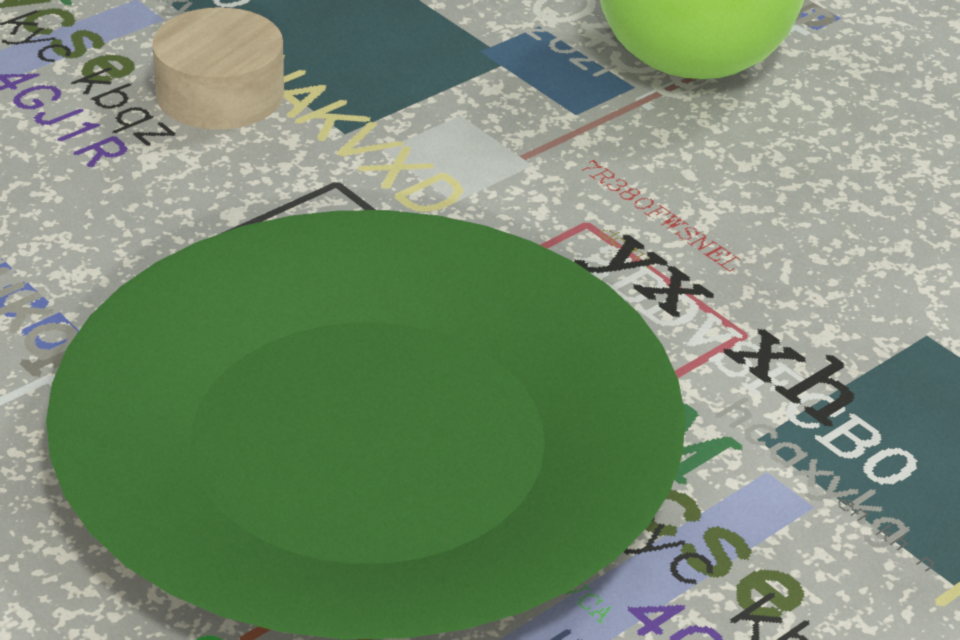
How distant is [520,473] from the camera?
0.56 meters

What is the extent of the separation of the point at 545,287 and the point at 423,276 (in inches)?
1.43

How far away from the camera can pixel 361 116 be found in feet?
2.29

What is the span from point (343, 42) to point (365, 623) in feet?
0.93

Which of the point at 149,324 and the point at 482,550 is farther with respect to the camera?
the point at 149,324

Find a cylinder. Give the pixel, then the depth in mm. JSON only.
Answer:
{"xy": [218, 68], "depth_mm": 680}

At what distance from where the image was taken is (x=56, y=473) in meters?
0.54

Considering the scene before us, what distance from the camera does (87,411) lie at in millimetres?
561

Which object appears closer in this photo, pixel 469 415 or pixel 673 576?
pixel 673 576

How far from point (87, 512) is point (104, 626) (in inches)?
1.14

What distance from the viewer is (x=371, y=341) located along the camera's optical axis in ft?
1.98

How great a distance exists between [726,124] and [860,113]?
0.155ft

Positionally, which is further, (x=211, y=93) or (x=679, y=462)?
(x=211, y=93)

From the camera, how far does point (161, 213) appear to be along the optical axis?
0.65 metres

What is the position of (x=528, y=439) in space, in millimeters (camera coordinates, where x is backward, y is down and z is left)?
(-575, 33, -13)

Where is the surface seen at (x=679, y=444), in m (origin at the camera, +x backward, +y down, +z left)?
(-0.557, 0.033, -0.053)

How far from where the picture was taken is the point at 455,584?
1.713 feet

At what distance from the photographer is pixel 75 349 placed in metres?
0.58
